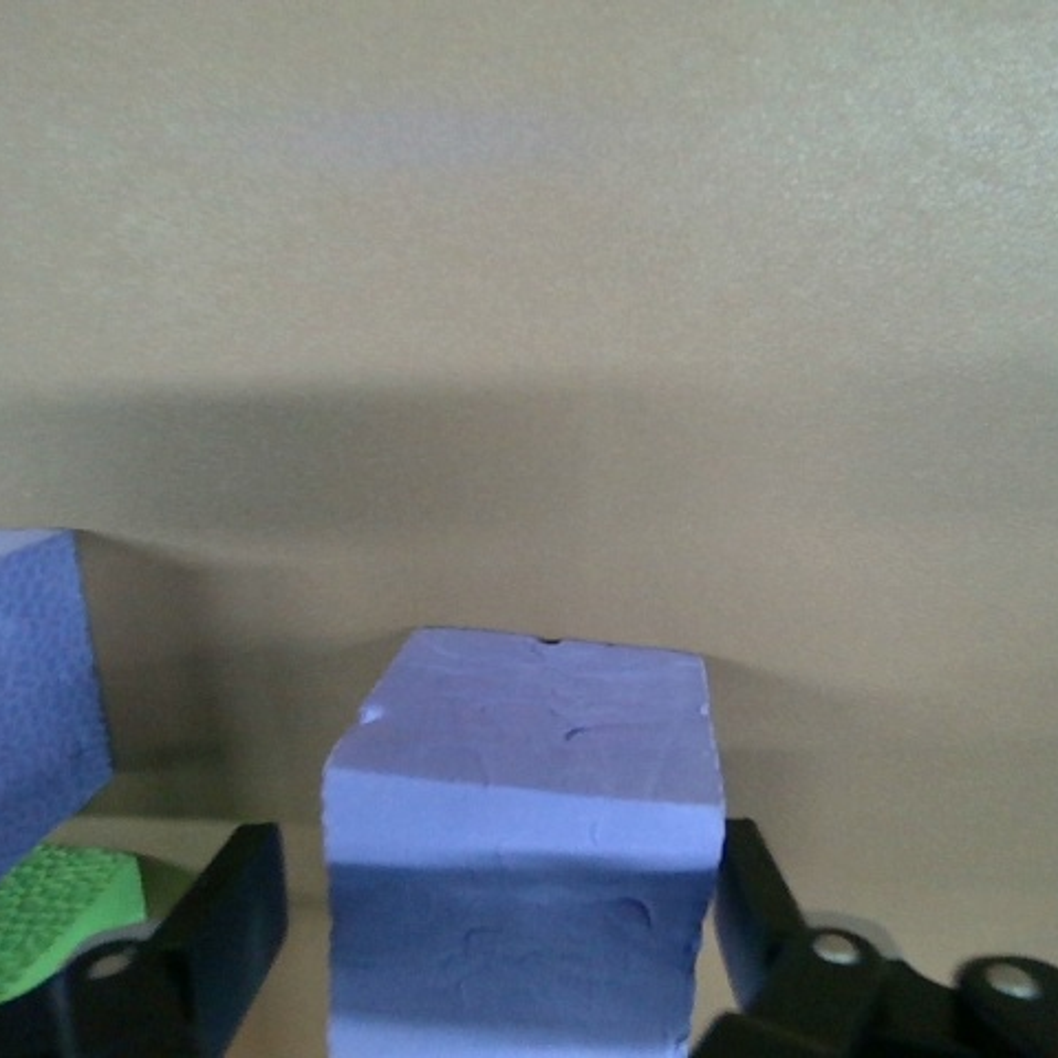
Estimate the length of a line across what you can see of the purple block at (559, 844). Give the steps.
Real span ≈ 5.9 cm
Edge pixels: (327, 844), (719, 844)
Span in pixels = 719 - 327 = 392 px
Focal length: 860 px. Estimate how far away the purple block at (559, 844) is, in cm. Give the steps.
Depth = focal length · real span / span in pixels = 860 · 5.9 / 392 = 12.9 cm
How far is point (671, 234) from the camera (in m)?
0.157
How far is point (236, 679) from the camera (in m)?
0.188
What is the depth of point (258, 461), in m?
0.175
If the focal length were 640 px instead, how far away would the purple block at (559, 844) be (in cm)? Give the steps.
Depth = focal length · real span / span in pixels = 640 · 5.9 / 392 = 9.6 cm
